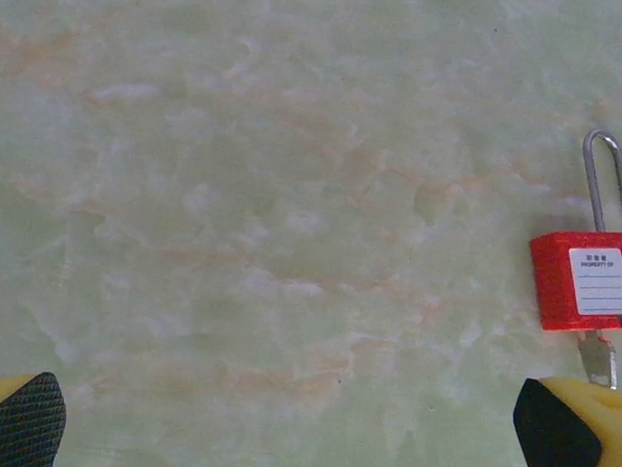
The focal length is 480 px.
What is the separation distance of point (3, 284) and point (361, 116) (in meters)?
0.18

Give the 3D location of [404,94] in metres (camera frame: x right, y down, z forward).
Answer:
(0.048, -0.072, 0.247)

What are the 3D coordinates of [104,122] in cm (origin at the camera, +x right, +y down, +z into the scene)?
(-9.7, -5.2, 21.5)

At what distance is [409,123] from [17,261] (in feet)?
0.64

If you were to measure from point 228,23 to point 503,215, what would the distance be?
0.17 meters

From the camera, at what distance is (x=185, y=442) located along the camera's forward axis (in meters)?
0.20

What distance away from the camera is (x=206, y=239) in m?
0.21

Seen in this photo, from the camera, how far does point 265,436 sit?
0.20m

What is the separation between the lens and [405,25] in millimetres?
255

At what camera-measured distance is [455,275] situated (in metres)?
0.23

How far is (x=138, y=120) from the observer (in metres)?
0.22

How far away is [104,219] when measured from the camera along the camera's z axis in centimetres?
20.7

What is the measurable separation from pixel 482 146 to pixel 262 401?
167 mm

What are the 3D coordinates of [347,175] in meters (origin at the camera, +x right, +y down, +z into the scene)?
(0.018, -0.028, 0.232)

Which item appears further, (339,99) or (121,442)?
(339,99)

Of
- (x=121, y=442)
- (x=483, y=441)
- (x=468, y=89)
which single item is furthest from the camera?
(x=468, y=89)

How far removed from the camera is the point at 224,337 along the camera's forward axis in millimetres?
207

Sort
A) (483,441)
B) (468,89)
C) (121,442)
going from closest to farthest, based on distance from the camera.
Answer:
(121,442) < (483,441) < (468,89)

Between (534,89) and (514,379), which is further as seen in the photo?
(534,89)

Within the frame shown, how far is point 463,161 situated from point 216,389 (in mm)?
163

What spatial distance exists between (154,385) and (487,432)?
0.495ft

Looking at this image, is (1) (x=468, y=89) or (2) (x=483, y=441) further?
(1) (x=468, y=89)

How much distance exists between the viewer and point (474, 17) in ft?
0.87
